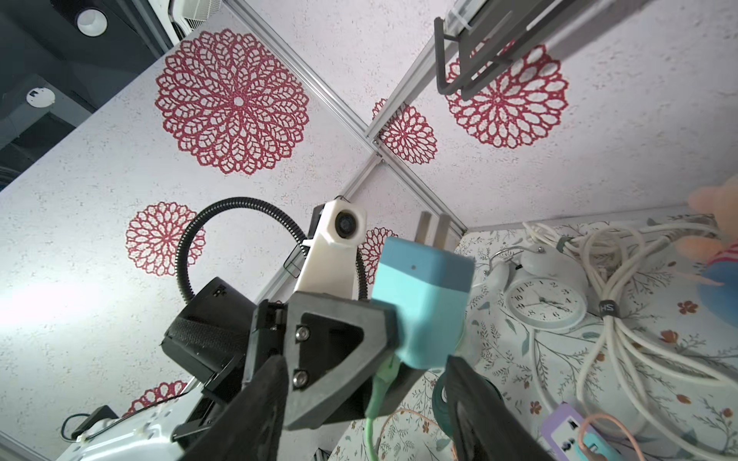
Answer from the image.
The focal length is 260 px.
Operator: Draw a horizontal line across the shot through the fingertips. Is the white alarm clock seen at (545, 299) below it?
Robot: No.
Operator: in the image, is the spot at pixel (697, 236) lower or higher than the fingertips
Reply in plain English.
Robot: In the image, the spot at pixel (697, 236) appears higher than the fingertips.
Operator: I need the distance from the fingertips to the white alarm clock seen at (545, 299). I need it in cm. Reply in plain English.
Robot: Close to 39.8 centimeters.
